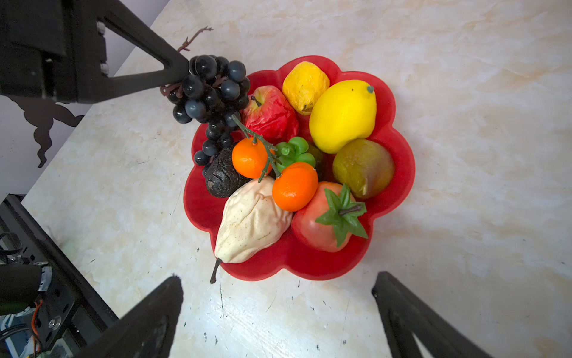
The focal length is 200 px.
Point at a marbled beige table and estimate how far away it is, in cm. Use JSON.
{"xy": [464, 92], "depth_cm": 23.6}
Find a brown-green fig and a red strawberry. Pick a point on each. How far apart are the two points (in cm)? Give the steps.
Brown-green fig: pixel (363, 168), depth ≈ 16.9 cm
Red strawberry: pixel (312, 223), depth ≈ 17.0 cm
Gap across the image ≈ 6.1 cm
Depth gap = 17.0 - 16.9 = 0.1 cm
Straight-line distance = sqrt(gap across the image^2 + depth gap^2) = sqrt(6.1^2 + 0.1^2) = 6.1 cm
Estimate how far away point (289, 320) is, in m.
0.21
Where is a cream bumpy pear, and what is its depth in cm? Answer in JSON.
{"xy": [250, 223], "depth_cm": 18.7}
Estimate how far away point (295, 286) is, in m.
0.22
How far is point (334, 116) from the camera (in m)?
0.19
